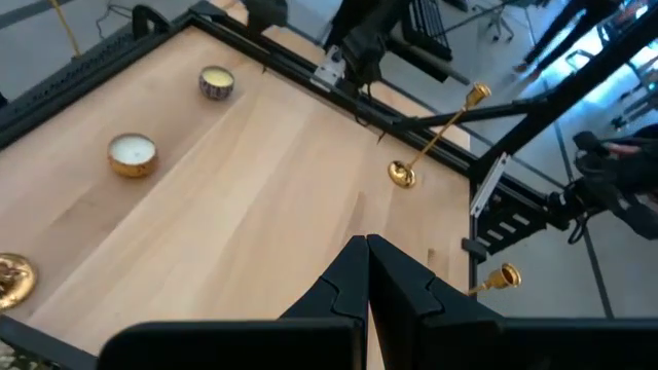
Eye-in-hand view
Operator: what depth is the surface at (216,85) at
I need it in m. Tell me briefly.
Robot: Maybe 0.607 meters.
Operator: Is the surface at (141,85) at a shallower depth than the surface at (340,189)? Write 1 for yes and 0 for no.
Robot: 0
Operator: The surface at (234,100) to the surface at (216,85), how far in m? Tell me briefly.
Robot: approx 0.045 meters
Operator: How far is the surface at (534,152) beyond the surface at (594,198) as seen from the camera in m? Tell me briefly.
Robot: The surface at (534,152) is 1.948 meters farther back.
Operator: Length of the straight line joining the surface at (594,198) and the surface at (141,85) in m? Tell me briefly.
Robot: ~0.971 meters
